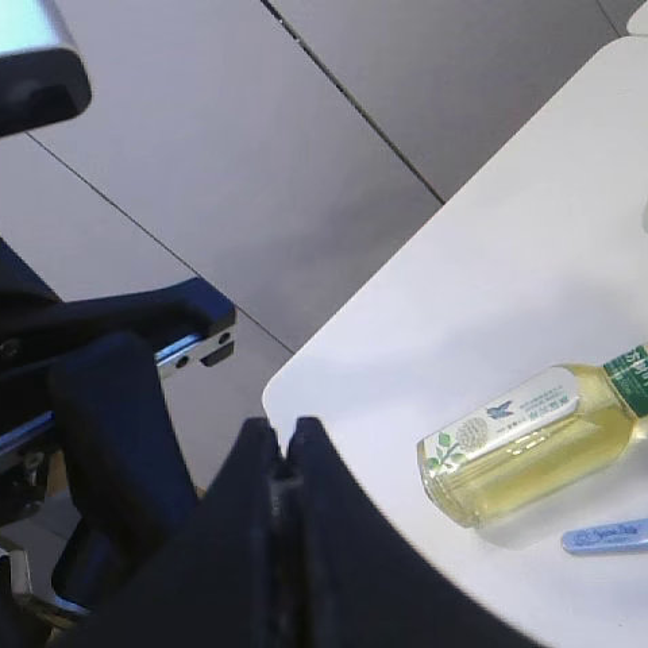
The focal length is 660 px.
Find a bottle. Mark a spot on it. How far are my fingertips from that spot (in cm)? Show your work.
Where the fingertips would meet: at (278, 437), depth ≈ 12.1 cm
Bottle: at (560, 417), depth ≈ 45.4 cm
Ahead = object depth - fingertip depth = 45.4 - 12.1 = 33.3 cm
Right of the fingertips ≈ 18.9 cm
Down from the fingertips ≈ 5.6 cm
Total distance = sqrt(ahead^2 + right^2 + down^2) = sqrt(33.3^2 + 18.9^2 + 5.6^2) = 38.7 cm
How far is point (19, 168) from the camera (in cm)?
120.5
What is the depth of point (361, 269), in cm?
143.9
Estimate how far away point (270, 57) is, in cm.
120.6
